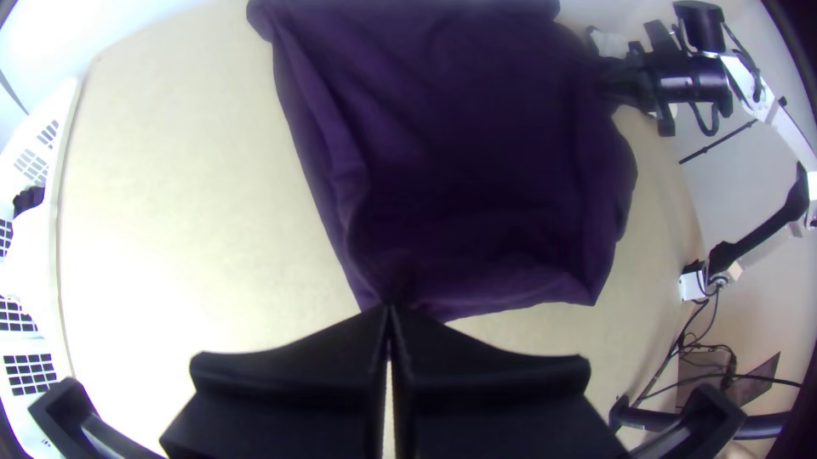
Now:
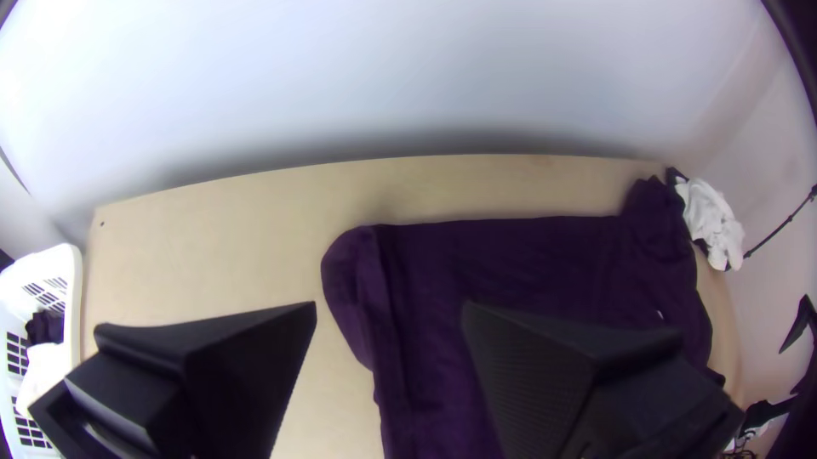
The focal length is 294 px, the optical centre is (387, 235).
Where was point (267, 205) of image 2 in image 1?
[223, 12]
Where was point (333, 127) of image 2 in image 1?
out of view
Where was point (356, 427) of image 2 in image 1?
[263, 102]
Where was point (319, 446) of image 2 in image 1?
[234, 118]
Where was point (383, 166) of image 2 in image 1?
out of view
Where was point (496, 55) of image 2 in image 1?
out of view
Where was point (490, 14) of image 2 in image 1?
out of view
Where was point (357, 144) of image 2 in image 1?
out of view
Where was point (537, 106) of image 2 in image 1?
out of view
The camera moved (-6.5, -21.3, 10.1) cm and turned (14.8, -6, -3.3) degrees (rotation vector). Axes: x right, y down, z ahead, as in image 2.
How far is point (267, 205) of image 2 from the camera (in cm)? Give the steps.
Same point in image 1: (223, 12)
Lens distortion: too large to triangulate
Depth by eye ≈ 26.6 cm
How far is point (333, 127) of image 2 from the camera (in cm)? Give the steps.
Same point in image 1: out of view, so can't triangulate
Depth by eye ≈ 37.6 cm
